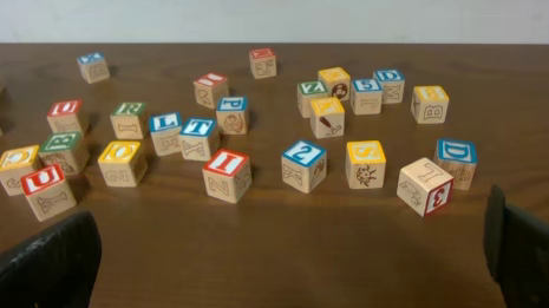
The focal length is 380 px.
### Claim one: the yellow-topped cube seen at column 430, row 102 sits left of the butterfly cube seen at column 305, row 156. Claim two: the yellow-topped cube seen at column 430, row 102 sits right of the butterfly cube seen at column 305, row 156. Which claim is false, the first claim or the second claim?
the first claim

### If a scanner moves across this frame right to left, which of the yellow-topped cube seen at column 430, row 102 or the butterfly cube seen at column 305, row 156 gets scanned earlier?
the yellow-topped cube

